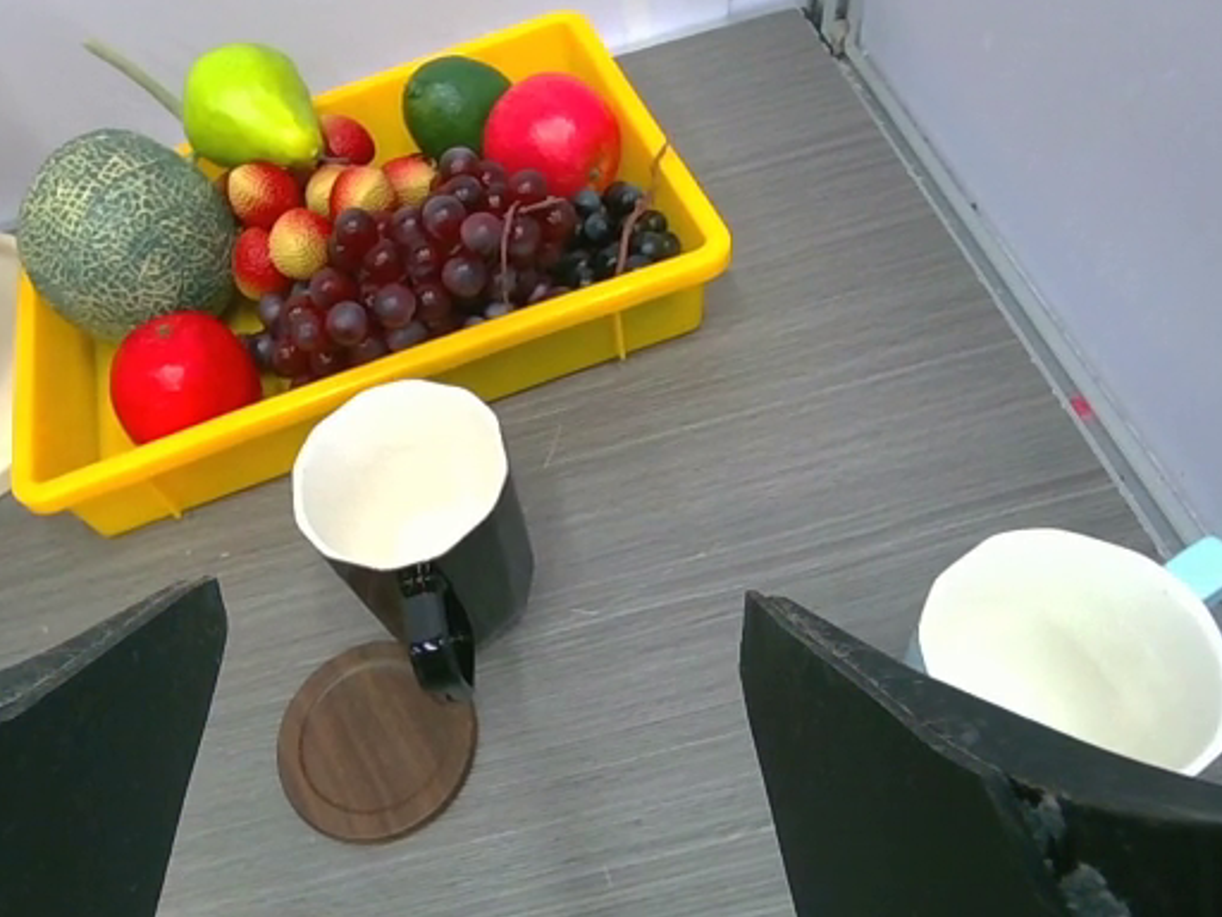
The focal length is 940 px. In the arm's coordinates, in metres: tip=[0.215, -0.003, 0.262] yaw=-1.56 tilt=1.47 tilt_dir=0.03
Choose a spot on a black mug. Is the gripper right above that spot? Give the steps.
Black mug: at (406, 502)
Spot straight below the gripper: (631, 908)
Offset right in the picture: about -0.067 m
Offset up in the picture: about 0.132 m
Picture right, in the arm's axes = (cos(yaw), sin(yaw)) = (cos(-1.56), sin(-1.56)) = (0.011, -1.000)
Picture up, in the arm's axes = (-sin(yaw), cos(yaw)) = (1.000, 0.011)
Move = offset right * picture right + offset up * picture up = -0.067 * (0.011, -1.000) + 0.132 * (1.000, 0.011) = (0.131, 0.068) m
Goal = tip + move = (0.215, -0.003) + (0.131, 0.068) = (0.346, 0.065) m
Length of the move = sqrt(0.131^2 + 0.068^2) = 0.148 m
Lined up (within 0.02 m)? 0.148 >= 0.02, so no
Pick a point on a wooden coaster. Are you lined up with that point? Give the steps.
Wooden coaster: at (375, 753)
Spot straight below the gripper: (631, 908)
Offset right in the picture: about -0.103 m
Offset up in the picture: about 0.064 m
Picture right, in the arm's axes = (cos(yaw), sin(yaw)) = (cos(-1.56), sin(-1.56)) = (0.011, -1.000)
Picture up, in the arm's axes = (-sin(yaw), cos(yaw)) = (1.000, 0.011)
Move = offset right * picture right + offset up * picture up = -0.103 * (0.011, -1.000) + 0.064 * (1.000, 0.011) = (0.063, 0.104) m
Goal = tip + move = (0.215, -0.003) + (0.063, 0.104) = (0.278, 0.101) m
Length of the move = sqrt(0.063^2 + 0.104^2) = 0.122 m
Lined up (within 0.02 m)? 0.122 >= 0.02, so no
